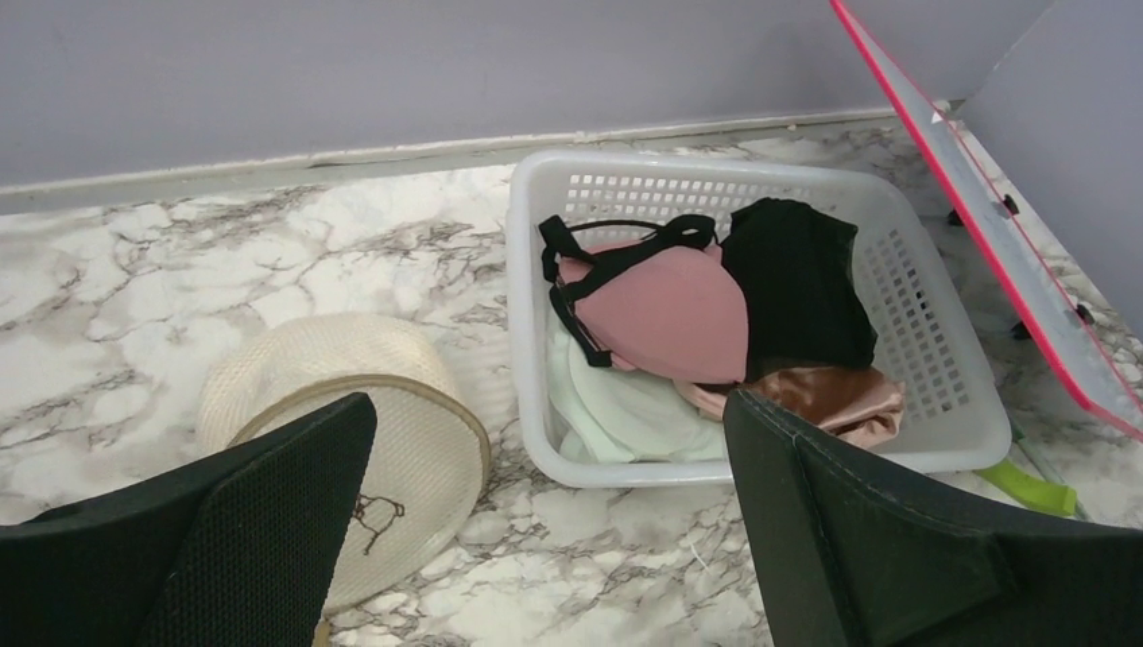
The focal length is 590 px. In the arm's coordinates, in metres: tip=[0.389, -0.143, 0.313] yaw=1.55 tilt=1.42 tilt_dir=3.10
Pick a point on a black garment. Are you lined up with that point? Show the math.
Black garment: pixel (787, 245)
Going straight down, the gripper lands at: (486, 576)
Error right in the picture ≈ 0.211 m
Error up in the picture ≈ 0.229 m
Picture right, in the arm's axes = (cos(yaw), sin(yaw)) = (cos(1.55), sin(1.55)) = (0.021, 1.000)
Picture up, in the arm's axes = (-sin(yaw), cos(yaw)) = (-1.000, 0.021)
Move = error right × picture right + error up × picture up = 0.211 × (0.021, 1.000) + 0.229 × (-1.000, 0.021) = (-0.225, 0.216) m
Target = tip + move = (0.389, -0.143) + (-0.225, 0.216) = (0.164, 0.073) m
Distance to move = √((-0.225)² + 0.216²) = 0.312 m
Lined up (within 0.02 m)? 0.312 ≥ 0.02, so no
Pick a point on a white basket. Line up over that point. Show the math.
White basket: pixel (581, 185)
Going straight down, the gripper lands at: (486, 576)
Error right in the picture ≈ 0.051 m
Error up in the picture ≈ 0.286 m
Picture right, in the arm's axes = (cos(yaw), sin(yaw)) = (cos(1.55), sin(1.55)) = (0.021, 1.000)
Picture up, in the arm's axes = (-sin(yaw), cos(yaw)) = (-1.000, 0.021)
Move = error right × picture right + error up × picture up = 0.051 × (0.021, 1.000) + 0.286 × (-1.000, 0.021) = (-0.285, 0.057) m
Target = tip + move = (0.389, -0.143) + (-0.285, 0.057) = (0.104, -0.086) m
Distance to move = √((-0.285)² + 0.057²) = 0.291 m
Lined up before moving (within 0.02 m)? 0.291 ≥ 0.02, so no
